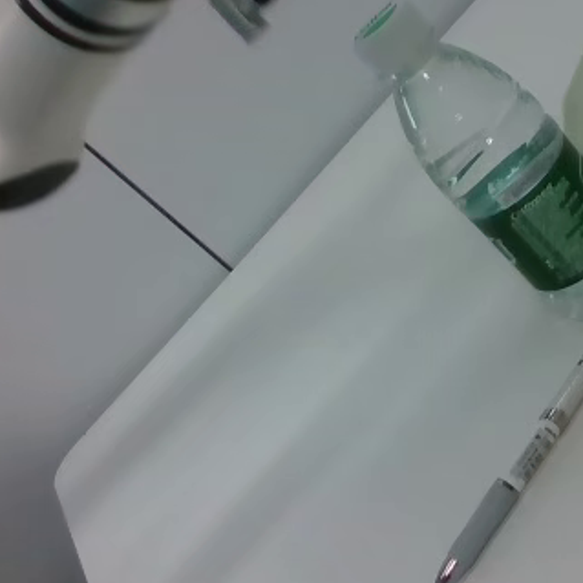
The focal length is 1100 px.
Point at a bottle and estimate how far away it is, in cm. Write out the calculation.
Position in the image: (527, 196)
Edges: (454, 206), (547, 115)
Span in pixels = √((547 − 454)² + (206 − 115)²) = 130 px
True span ≈ 6.0 cm
Distance = focal length × true span ÷ span in pixels = 1100 × 6.0 ÷ 130 = 50.8 cm
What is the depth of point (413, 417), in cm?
59.3
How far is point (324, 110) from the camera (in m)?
0.974
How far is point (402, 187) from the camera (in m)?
0.817
